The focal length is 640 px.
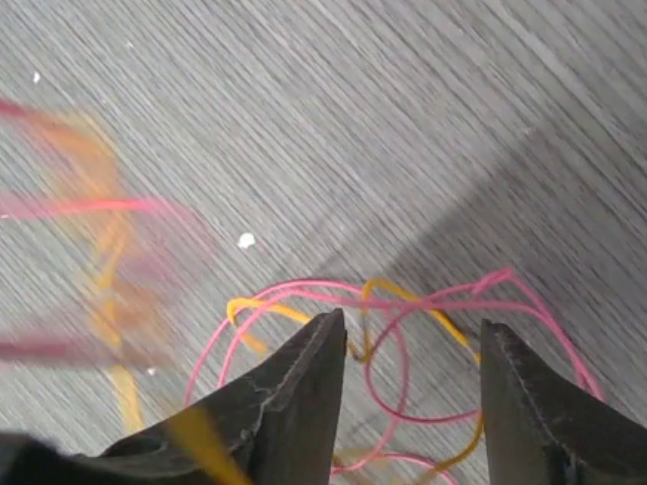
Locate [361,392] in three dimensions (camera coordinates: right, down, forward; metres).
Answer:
(0.011, 0.043, 0.182)

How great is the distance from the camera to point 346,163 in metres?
0.165

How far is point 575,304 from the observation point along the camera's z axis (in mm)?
147

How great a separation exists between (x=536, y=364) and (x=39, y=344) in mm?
188

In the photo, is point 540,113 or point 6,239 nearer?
point 540,113

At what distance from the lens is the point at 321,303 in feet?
0.591

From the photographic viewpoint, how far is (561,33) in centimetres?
13.3

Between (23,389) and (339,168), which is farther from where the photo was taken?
(23,389)

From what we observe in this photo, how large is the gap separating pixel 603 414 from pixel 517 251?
0.230ft

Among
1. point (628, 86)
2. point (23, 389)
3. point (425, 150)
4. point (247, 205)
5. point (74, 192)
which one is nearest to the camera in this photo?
point (628, 86)

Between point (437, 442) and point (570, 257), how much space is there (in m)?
0.066

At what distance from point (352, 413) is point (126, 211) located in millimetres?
90

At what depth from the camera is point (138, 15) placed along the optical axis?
7.17 inches

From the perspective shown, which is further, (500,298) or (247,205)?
(247,205)

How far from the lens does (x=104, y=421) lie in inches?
9.22

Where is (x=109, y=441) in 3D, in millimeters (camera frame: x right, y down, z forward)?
(-74, 70, 236)

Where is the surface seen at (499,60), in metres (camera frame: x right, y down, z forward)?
(0.040, -0.041, 0.141)

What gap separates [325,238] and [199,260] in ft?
0.140

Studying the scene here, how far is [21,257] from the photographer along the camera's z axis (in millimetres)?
229

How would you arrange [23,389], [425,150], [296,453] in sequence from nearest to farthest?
[296,453]
[425,150]
[23,389]

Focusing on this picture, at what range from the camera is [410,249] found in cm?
16.3

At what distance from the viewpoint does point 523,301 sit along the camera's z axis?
153 mm

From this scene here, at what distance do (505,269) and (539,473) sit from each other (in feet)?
0.287
